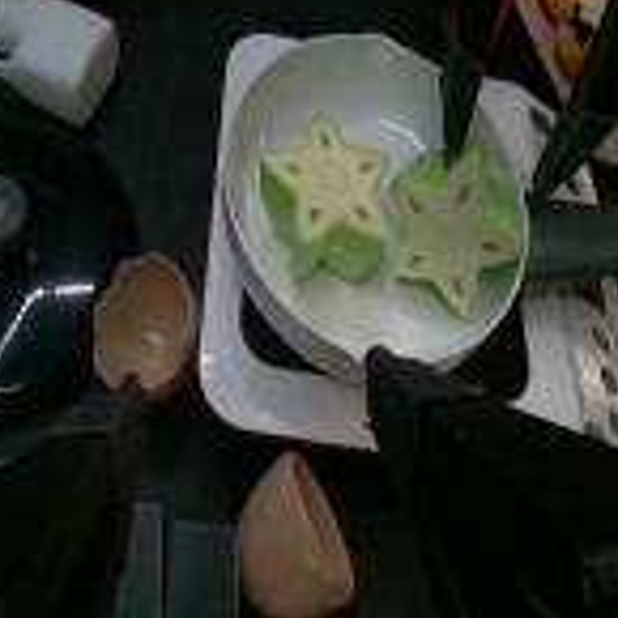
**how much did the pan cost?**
Can't tell the pan's price from a photo.

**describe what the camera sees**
A white pan with two green star-shaped fruit pieces sits on a white toy-like stove, with two brown eggshell-like halves and a shiny black round object nearby on a dark surface, and dark gripper parts in the foreground.

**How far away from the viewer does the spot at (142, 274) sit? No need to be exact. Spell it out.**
Twenty-five centimetres

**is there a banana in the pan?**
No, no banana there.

